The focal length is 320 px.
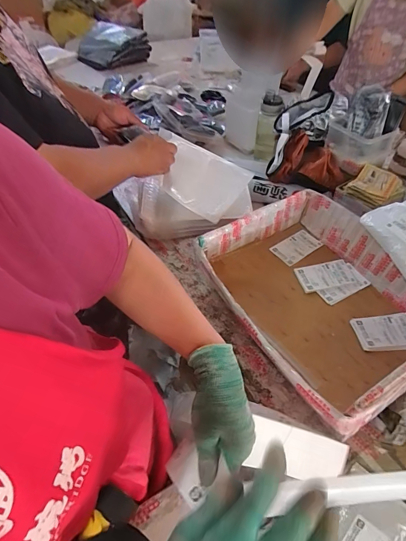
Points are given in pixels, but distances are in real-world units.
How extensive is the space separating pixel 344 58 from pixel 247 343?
3.630ft

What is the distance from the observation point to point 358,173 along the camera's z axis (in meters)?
0.847

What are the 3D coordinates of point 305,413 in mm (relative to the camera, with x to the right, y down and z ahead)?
(190, 263, 556)

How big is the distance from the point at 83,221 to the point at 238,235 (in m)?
0.497

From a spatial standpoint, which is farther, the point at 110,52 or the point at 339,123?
the point at 110,52

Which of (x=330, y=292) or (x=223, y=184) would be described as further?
(x=223, y=184)

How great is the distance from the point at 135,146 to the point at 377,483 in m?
0.729

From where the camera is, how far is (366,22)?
1.028 m

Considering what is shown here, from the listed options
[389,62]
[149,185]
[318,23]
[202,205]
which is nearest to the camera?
[202,205]

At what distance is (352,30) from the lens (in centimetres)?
106.5

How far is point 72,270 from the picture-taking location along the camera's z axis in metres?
0.285

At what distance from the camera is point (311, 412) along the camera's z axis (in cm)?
55.8

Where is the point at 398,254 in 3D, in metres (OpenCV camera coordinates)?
(0.394, -0.031, 0.615)

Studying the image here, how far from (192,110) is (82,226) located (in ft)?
3.476

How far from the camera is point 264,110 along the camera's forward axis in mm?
959

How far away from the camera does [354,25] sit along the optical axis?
1057 mm

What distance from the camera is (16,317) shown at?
21.6 cm

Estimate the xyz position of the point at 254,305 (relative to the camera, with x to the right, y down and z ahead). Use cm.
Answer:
(11.8, 8.1, 69.8)

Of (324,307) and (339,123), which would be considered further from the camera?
(339,123)

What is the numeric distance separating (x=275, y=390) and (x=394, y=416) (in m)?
0.235

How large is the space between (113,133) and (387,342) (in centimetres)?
79.8

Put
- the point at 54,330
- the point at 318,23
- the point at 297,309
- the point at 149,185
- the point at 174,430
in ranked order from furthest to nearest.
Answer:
the point at 318,23 → the point at 149,185 → the point at 297,309 → the point at 174,430 → the point at 54,330

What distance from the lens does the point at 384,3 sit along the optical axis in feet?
3.171
